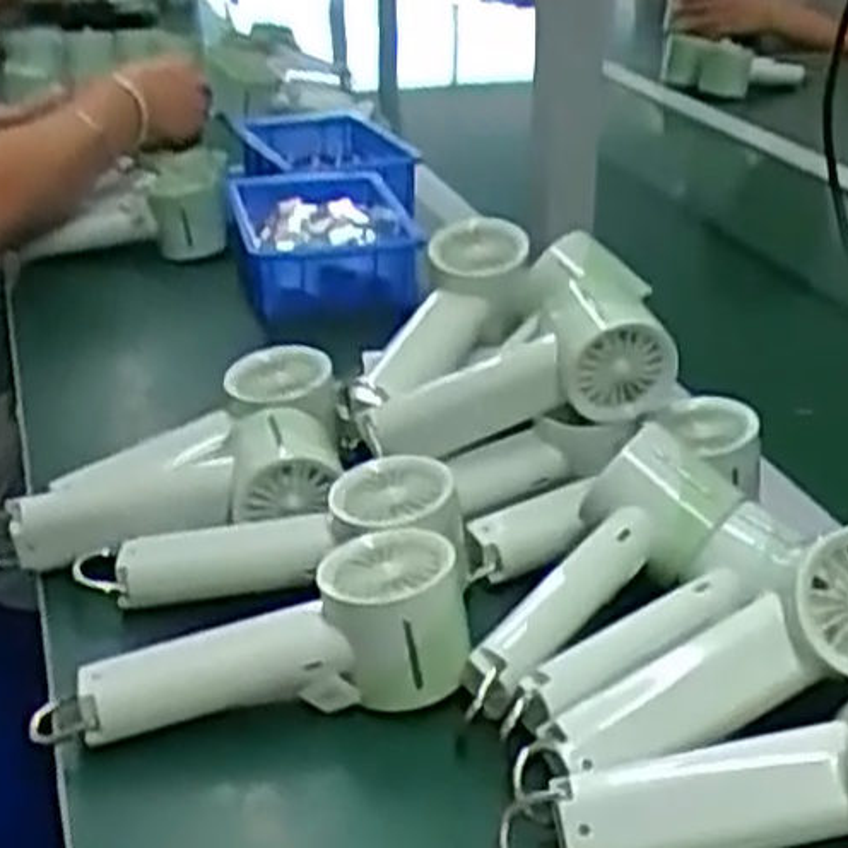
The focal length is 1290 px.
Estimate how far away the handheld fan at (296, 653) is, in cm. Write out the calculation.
Endpoints: (31, 716), (464, 669)
Actual size ≈ 20.0 cm
Size in pixels = √((464 − 31)² + (716 − 669)²) = 436 px
Depth = focal length × actual size / size in pixels = 1290 × 20.0 / 436 = 59.2 cm
